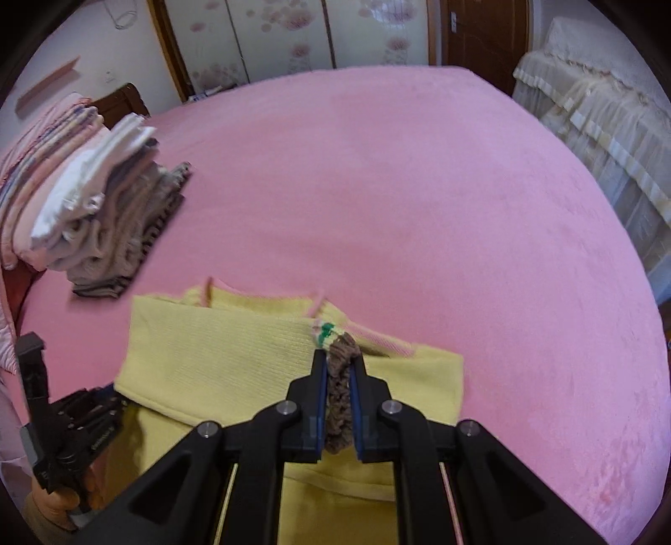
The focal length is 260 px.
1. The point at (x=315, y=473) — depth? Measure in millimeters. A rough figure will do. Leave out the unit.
144
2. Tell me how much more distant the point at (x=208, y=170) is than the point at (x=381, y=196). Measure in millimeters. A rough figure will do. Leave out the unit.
140
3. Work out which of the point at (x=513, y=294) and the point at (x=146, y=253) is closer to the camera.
point at (x=513, y=294)
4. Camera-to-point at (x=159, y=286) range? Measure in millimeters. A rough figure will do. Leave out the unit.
281
